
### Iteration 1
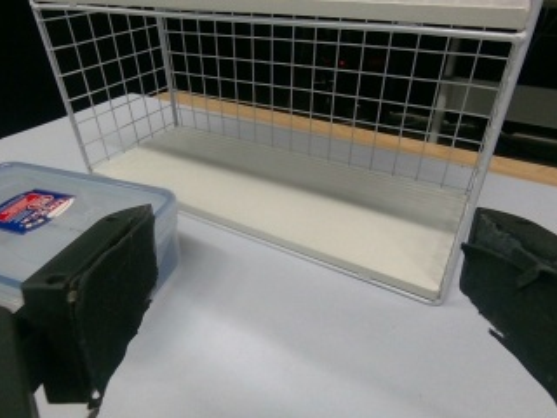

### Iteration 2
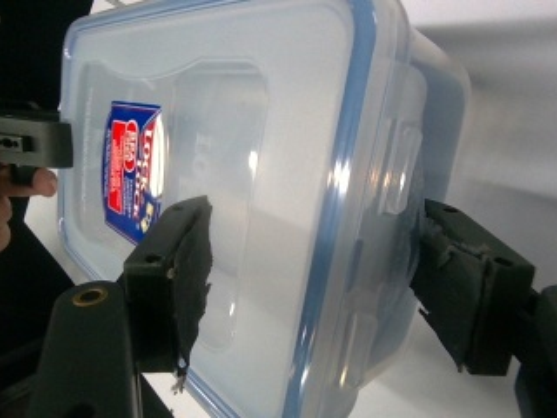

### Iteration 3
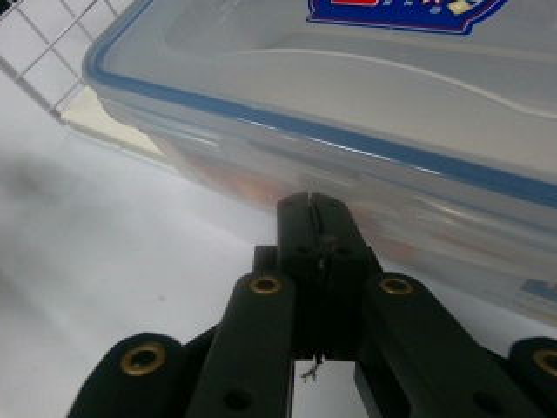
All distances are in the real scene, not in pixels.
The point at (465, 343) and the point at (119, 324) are 15 centimeters apart.
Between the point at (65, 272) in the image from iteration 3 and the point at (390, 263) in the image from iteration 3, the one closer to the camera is the point at (390, 263) in the image from iteration 3.
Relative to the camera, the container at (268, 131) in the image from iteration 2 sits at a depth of 8 centimeters.
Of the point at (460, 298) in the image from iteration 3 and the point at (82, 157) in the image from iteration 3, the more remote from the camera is the point at (82, 157) in the image from iteration 3.
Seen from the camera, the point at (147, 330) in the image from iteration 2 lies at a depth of 7 centimeters.
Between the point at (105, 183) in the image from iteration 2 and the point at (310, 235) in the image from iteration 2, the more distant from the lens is the point at (105, 183) in the image from iteration 2.
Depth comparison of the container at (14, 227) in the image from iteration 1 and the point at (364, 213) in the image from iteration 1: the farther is the point at (364, 213) in the image from iteration 1.
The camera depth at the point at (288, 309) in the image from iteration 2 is 8 centimeters.
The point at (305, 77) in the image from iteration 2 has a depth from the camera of 7 centimeters.
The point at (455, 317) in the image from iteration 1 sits 28 centimeters from the camera.
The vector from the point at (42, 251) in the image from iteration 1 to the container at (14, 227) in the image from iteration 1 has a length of 4 centimeters.
